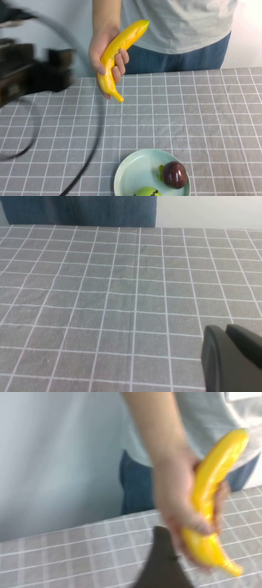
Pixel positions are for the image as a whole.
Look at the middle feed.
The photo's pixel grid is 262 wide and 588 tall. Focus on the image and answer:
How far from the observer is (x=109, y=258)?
517 millimetres

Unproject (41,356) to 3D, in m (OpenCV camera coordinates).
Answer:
(-0.115, 0.081, 0.334)

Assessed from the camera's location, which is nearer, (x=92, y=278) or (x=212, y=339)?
(x=212, y=339)

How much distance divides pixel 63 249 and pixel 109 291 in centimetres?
16.8

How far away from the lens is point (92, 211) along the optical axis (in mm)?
614

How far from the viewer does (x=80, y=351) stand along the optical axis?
343mm

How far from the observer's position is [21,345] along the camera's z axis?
13.63 inches

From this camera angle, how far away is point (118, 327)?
37.9cm

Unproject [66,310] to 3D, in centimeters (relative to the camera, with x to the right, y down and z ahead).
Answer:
(-9.8, 2.2, 39.8)

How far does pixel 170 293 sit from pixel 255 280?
0.179 metres

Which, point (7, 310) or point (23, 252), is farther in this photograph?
point (23, 252)

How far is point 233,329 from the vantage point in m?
0.108

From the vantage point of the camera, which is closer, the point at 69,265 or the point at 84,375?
the point at 84,375

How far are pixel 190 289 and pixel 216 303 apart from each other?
0.052 m

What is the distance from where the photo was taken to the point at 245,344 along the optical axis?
0.316 ft

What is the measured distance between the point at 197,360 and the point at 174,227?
40.8 cm

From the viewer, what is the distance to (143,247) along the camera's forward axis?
0.554 metres
